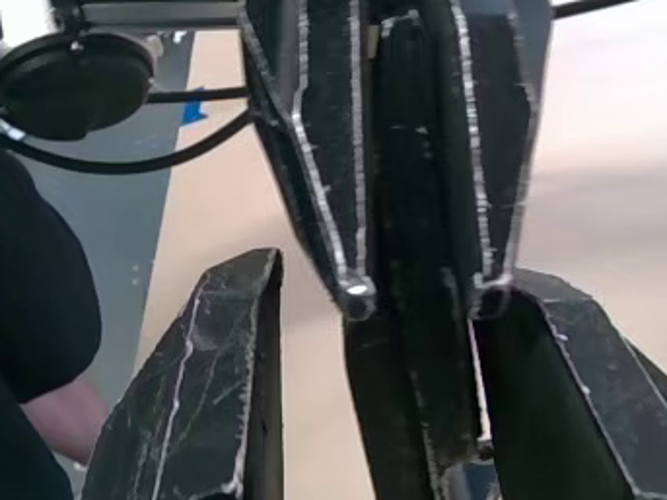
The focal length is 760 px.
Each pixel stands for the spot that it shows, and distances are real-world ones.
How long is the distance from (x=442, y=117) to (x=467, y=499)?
0.163 feet

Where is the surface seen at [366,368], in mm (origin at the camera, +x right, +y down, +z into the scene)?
(4, 14, 91)

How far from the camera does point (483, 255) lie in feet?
0.26

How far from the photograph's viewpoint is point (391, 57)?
88mm

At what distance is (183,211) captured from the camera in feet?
1.54

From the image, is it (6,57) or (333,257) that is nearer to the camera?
(333,257)

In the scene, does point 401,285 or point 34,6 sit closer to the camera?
point 401,285

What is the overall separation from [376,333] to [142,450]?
33mm

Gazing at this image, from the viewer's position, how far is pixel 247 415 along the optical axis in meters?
0.07

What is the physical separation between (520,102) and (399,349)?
32mm

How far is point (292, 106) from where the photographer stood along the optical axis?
0.08 meters

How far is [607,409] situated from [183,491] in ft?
0.12

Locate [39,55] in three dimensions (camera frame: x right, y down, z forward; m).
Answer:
(-0.102, -0.068, 0.255)

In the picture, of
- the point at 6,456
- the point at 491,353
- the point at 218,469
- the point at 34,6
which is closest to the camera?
the point at 218,469

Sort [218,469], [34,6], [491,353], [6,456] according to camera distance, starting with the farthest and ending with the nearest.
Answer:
[6,456], [34,6], [491,353], [218,469]

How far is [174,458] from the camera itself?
6.4cm

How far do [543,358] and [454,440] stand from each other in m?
0.03

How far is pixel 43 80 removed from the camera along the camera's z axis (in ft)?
0.86

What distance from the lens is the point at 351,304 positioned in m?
0.08

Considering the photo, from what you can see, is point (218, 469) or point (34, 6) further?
point (34, 6)

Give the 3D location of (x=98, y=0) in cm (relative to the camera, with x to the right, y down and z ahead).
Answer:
(-6.5, -6.8, 20.1)

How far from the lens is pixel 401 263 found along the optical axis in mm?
88
